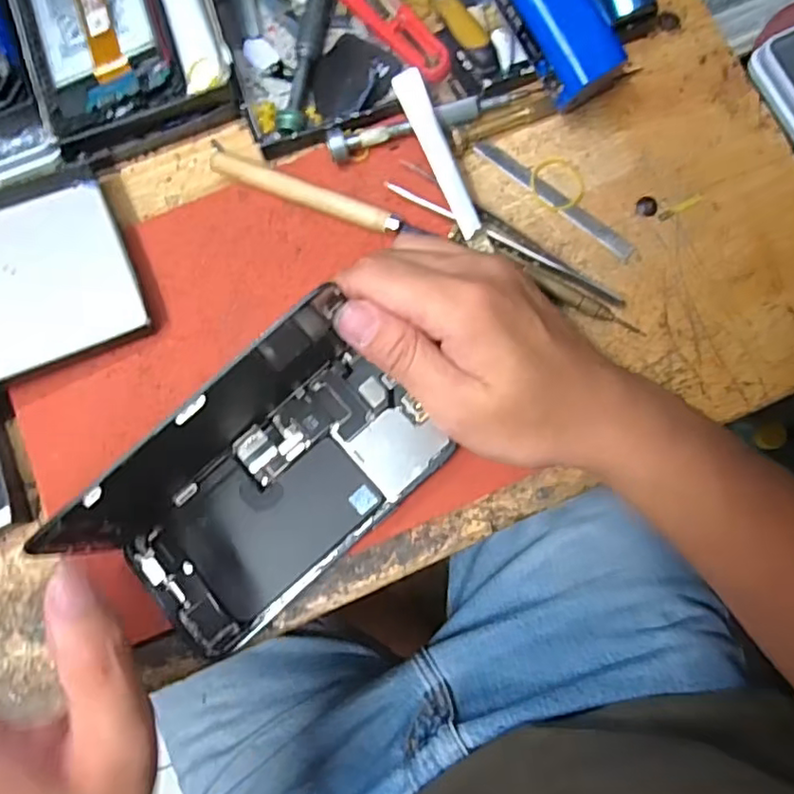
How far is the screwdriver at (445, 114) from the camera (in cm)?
32.7
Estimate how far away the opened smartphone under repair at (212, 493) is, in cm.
27.3
